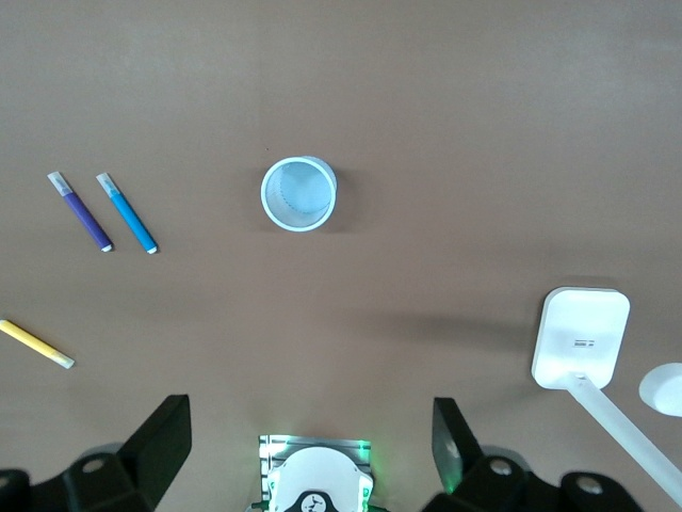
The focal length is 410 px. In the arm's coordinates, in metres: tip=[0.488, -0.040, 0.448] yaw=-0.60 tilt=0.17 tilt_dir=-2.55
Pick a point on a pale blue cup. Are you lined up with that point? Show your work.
Pale blue cup: pixel (301, 192)
Going straight down, the gripper lands at: (352, 214)
Gap right in the image ≈ -0.071 m
Gap up in the image ≈ 0.034 m
Image right, in the arm's axes = (cos(yaw), sin(yaw)) = (cos(-0.60), sin(-0.60)) = (0.825, -0.565)
Image up, in the arm's axes = (-sin(yaw), cos(yaw)) = (0.565, 0.825)
Move = gap right · image right + gap up · image up = -0.071 · (0.825, -0.565) + 0.034 · (0.565, 0.825) = (-0.039, 0.068) m
Target = tip + move = (0.488, -0.040) + (-0.039, 0.068) = (0.449, 0.028) m
Distance to move = √((-0.039)² + 0.068²) = 0.078 m
Lined up (within 0.02 m)? 0.078 ≥ 0.02, so no
